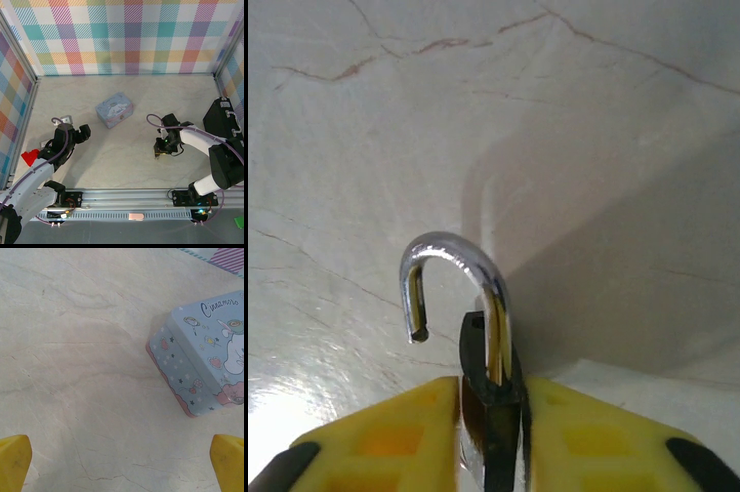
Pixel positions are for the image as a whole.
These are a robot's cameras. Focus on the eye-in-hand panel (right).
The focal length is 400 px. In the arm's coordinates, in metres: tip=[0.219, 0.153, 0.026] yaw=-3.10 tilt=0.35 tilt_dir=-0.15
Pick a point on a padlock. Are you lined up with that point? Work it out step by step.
Padlock: at (490, 405)
Going straight down, the gripper lands at: (490, 398)
Error right in the image: about 0.004 m
Error up in the image: about 0.011 m
Image right, in the arm's axes = (cos(yaw), sin(yaw)) = (cos(-3.10), sin(-3.10)) = (-0.999, -0.042)
Image up, in the arm's axes = (-sin(yaw), cos(yaw)) = (0.042, -0.999)
Move = error right * image right + error up * image up = 0.004 * (-0.999, -0.042) + 0.011 * (0.042, -0.999) = (-0.004, -0.011) m
Goal = tip + move = (0.219, 0.153) + (-0.004, -0.011) = (0.215, 0.142) m
Distance to move = sqrt((-0.004)^2 + (-0.011)^2) = 0.012 m
Lined up (within 0.02 m)? 0.012 < 0.02, so yes
